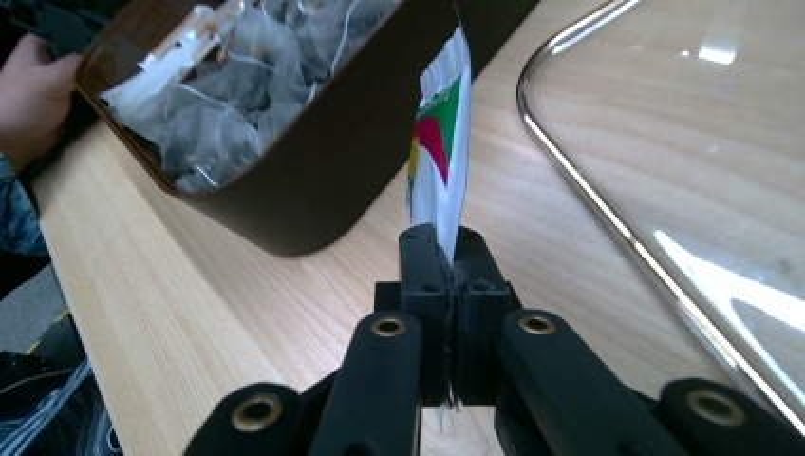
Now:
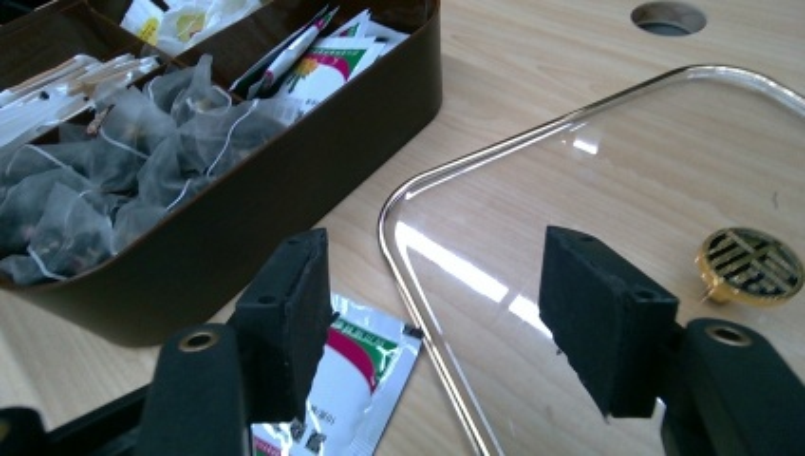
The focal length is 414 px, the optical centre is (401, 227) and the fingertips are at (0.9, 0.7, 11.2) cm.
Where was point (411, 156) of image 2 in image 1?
[541, 20]
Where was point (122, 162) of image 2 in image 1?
[253, 77]
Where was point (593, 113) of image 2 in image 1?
out of view
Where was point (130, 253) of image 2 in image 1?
[277, 147]
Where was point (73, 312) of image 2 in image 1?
[235, 222]
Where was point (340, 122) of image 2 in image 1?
out of view
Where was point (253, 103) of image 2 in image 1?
out of view
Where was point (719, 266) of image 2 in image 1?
out of view
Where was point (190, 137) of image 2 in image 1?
[308, 40]
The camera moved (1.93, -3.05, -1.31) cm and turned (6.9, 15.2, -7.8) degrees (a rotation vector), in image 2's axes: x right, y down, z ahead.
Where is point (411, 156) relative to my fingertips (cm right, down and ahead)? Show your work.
Match in image 1: (541, 20)
Lens distortion: small
Without the rotation = (541, 20) rotated by (-6.9, -15.2, 7.8) degrees = (443, 100)
Disparity in y = 100 − 156 = -56 px
Pixels from centre = 100 − 227 = -127 px
Depth = (focal length × move down − pixels from centre × move ahead) / disparity = (414 × (-3.05) − (-127) × (-1.31)) / (-56) = (-1262.7 − 166.37) / (-56) = -1429.07 / (-56) = 25.5 cm
Right of the camera = (x − centre x) × depth / focal length = (411 − 401) × 25.5 / 414 = 0.6 cm
Down from the camera = (y − centre y) × depth / focal length = (156 − 227) × 25.5 / 414 = -4.4 cm
From the fingertips = (right, down, depth) − fingertips = (0.6, -4.4, 25.5) − (0.9, 0.7, 11.2) = (-0.3, -5.1, 14.3) cm
Between the fingers? no
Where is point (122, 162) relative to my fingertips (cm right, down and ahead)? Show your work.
Match in image 1: (253, 77)
Lens distortion: small
Without the rotation = (253, 77) rotated by (-6.9, -15.2, 7.8) degrees = (145, 87)
Disparity in y = 87 − 162 = -75 px
Pixels from centre = 87 − 227 = -140 px
Depth = (focal length × move down − pixels from centre × move ahead) / disparity = (414 × (-3.05) − (-140) × (-1.31)) / (-75) = (-1262.7 − 183.4) / (-75) = -1446.1 / (-75) = 19.3 cm
Right of the camera ≈ -13.2 cm
Down from the camera ≈ -3.1 cm
From the fingertips = (right, down, depth) − fingertips = (-13.2, -3.1, 19.3) − (0.9, 0.7, 11.2) = (-14.1, -3.8, 8.1) cm
Between the fingers? no
